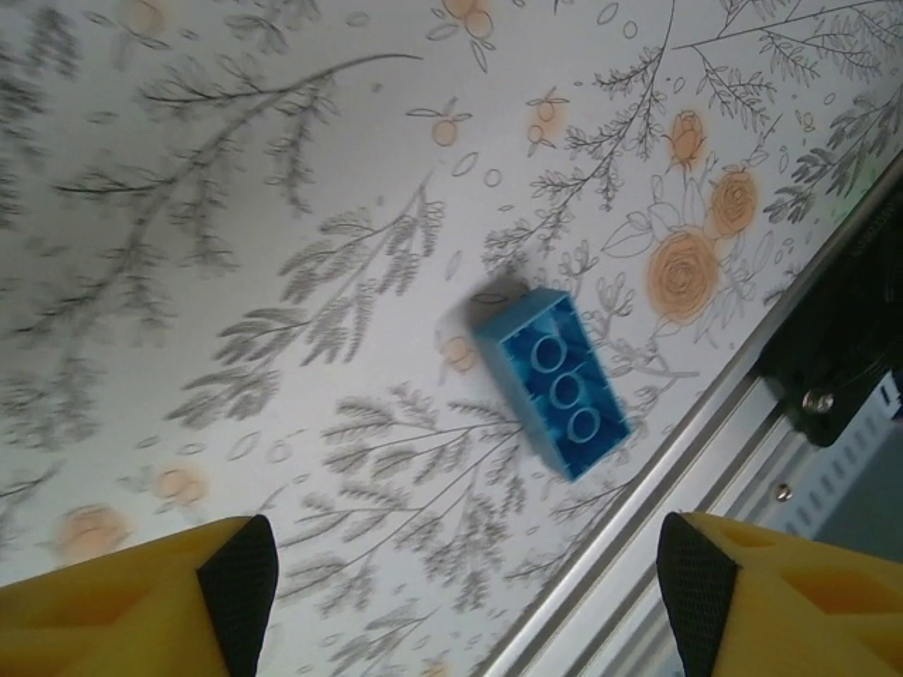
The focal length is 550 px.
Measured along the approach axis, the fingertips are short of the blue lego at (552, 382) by 3.7 inches.
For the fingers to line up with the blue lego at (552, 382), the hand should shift 1.2 inches right.
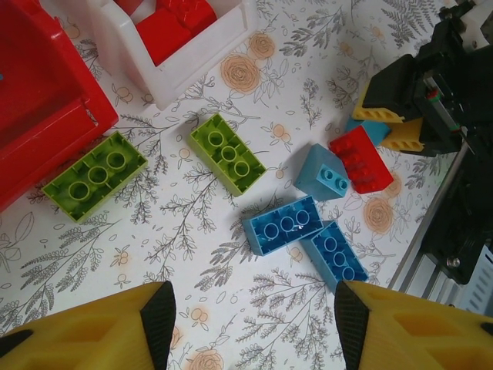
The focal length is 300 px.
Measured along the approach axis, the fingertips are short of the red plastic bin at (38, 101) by 6.1 inches.
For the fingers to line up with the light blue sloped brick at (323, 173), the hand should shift 2.4 inches right.
